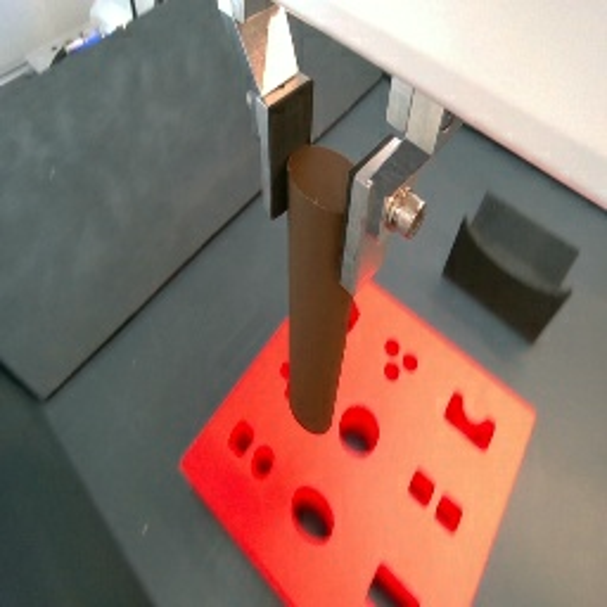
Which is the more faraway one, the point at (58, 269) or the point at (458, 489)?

point at (58, 269)

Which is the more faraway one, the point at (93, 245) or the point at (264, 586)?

point at (93, 245)

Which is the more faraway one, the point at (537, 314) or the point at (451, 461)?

point at (537, 314)

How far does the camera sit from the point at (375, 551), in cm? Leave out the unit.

28.7

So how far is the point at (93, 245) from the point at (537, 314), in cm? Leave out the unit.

48.9

